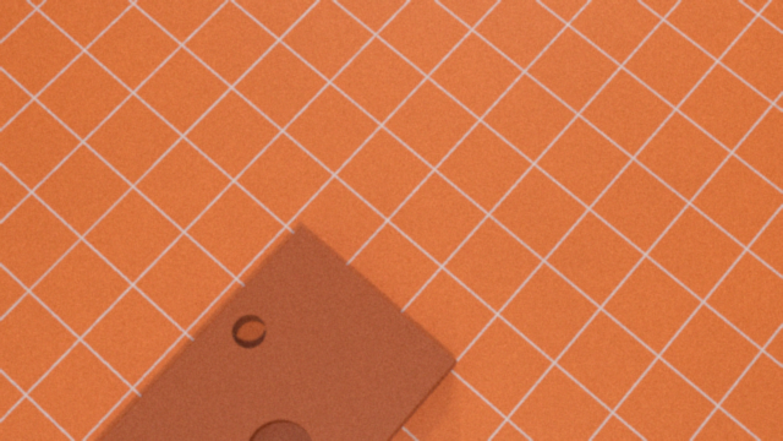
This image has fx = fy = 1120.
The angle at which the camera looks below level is 74 deg.
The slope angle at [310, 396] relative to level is 0 deg.
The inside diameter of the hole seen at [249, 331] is 1.0 centimetres.
